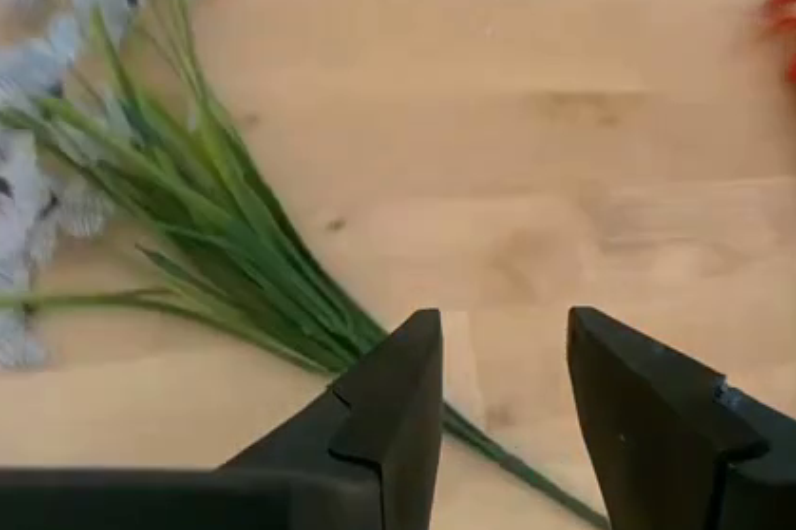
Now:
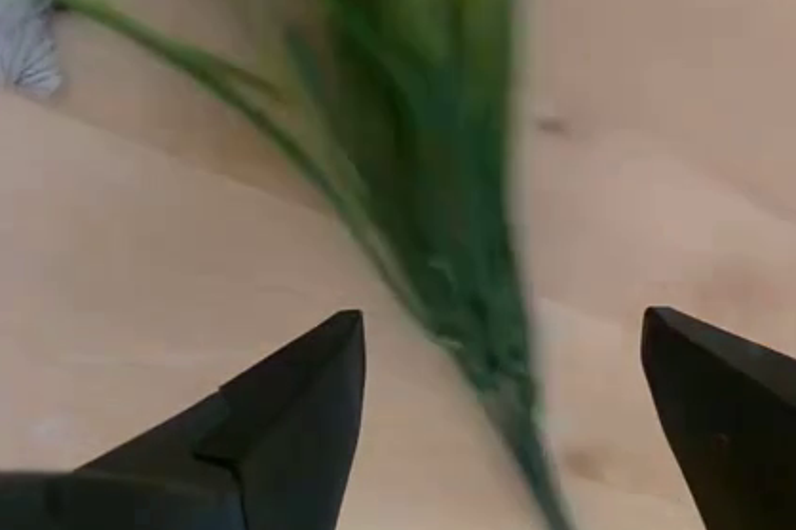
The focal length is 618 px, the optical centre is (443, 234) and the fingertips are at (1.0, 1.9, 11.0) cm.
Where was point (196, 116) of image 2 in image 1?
[133, 328]
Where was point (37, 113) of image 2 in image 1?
[42, 374]
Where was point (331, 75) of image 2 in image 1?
[192, 264]
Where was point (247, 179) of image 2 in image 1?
[181, 349]
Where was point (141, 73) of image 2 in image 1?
[89, 321]
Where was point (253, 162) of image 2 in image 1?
[181, 338]
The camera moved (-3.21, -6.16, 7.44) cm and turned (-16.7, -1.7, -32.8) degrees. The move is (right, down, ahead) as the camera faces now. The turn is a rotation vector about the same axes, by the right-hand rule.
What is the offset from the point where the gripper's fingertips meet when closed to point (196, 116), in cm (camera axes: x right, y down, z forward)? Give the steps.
Match in image 1: (133, 328)
Lens distortion: small
Corrected for the turn = (133, 328) rotated by (16.7, 1.7, 32.8) degrees = (193, -27)
Disparity in y = -27 − 116 = -143 px
Pixels from centre = -27 − 234 = -261 px
Depth = (focal length × move down − pixels from centre × move ahead) / disparity = (618 × (-6.16) − (-261) × 7.44) / (-143) = (-3806.88 − (-1941.84)) / (-143) = -1865.04 / (-143) = 13.0 cm
Right of the camera = (x − centre x) × depth / focal length = (196 − 443) × 13.0 / 618 = -5.2 cm
Down from the camera = (y − centre y) × depth / focal length = (116 − 234) × 13.0 / 618 = -2.5 cm
From the fingertips = (right, down, depth) − fingertips = (-5.2, -2.5, 13.0) − (1.0, 1.9, 11.0) = (-6.2, -4.4, 2.0) cm
Would closing now pinch that exact spot? no
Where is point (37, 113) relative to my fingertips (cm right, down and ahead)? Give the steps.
Match in image 1: (42, 374)
Lens distortion: small
Corrected for the turn = (42, 374) rotated by (16.7, 1.7, 32.8) degrees = (94, -36)
Disparity in y = -36 − 113 = -149 px
Pixels from centre = -36 − 234 = -270 px
Depth = (focal length × move down − pixels from centre × move ahead) / disparity = (618 × (-6.16) − (-270) × 7.44) / (-149) = (-3806.88 − (-2008.8)) / (-149) = -1798.08 / (-149) = 12.1 cm
Right of the camera ≈ -8.1 cm
Down from the camera ≈ -2.4 cm
From the fingertips = (right, down, depth) − fingertips = (-8.1, -2.4, 12.1) − (1.0, 1.9, 11.0) = (-9.1, -4.3, 1.1) cm
Would closing now pinch that exact spot? no
